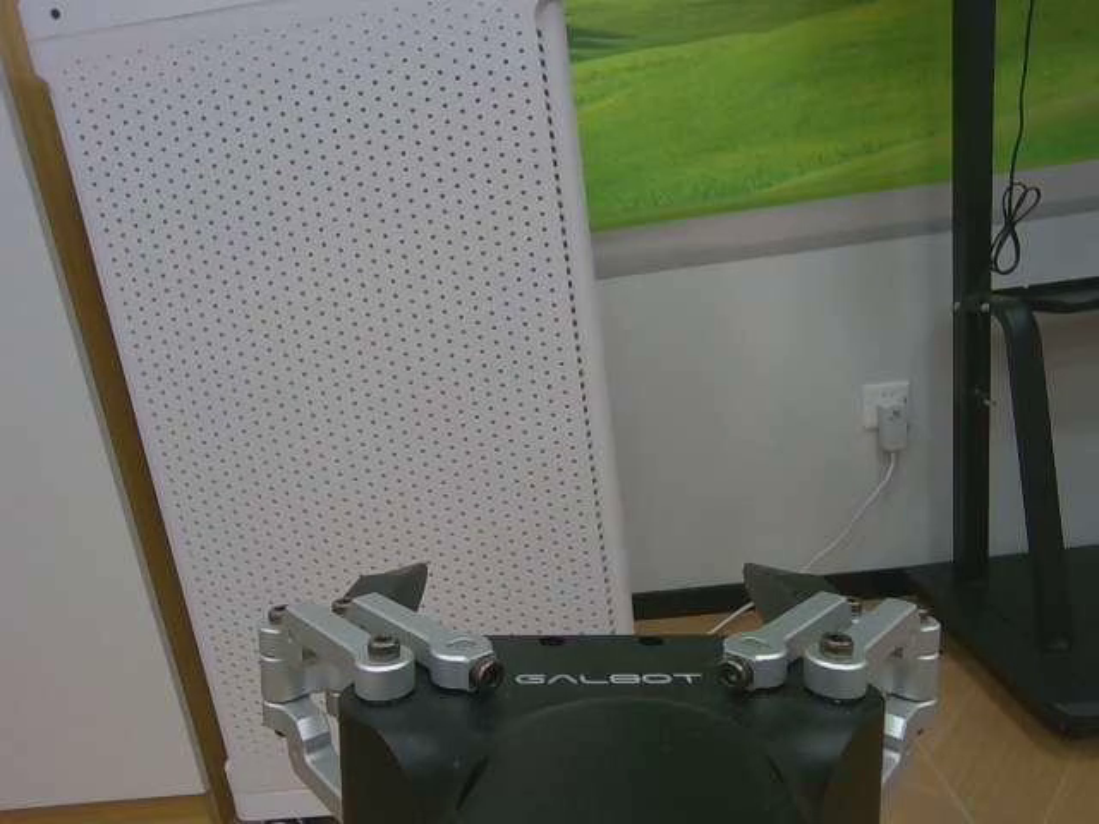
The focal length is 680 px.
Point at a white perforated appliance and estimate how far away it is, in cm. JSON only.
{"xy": [330, 189], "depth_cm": 71.3}
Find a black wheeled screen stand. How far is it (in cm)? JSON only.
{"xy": [1024, 610], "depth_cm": 107.8}
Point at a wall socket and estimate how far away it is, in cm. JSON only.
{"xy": [890, 393], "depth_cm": 124.1}
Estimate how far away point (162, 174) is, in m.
0.717
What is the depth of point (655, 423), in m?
1.286
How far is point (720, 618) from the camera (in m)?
1.323
